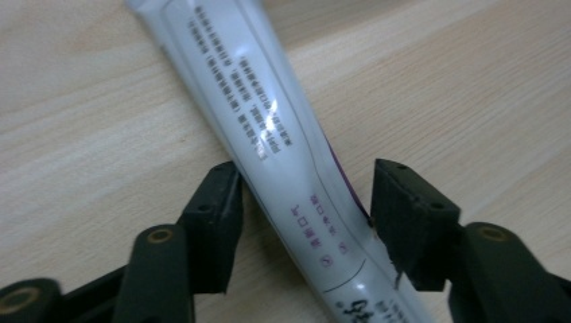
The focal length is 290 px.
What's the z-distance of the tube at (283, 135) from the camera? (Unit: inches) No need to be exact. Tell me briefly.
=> About 4 inches.
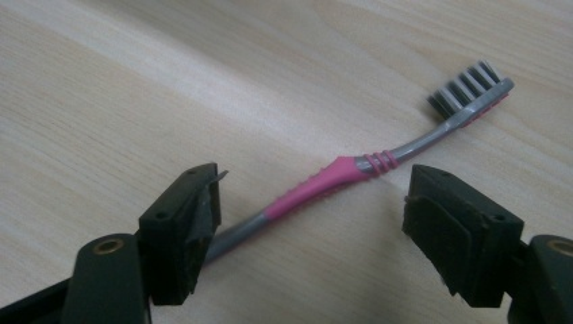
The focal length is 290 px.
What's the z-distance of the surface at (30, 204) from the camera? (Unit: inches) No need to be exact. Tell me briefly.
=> About 5 inches.
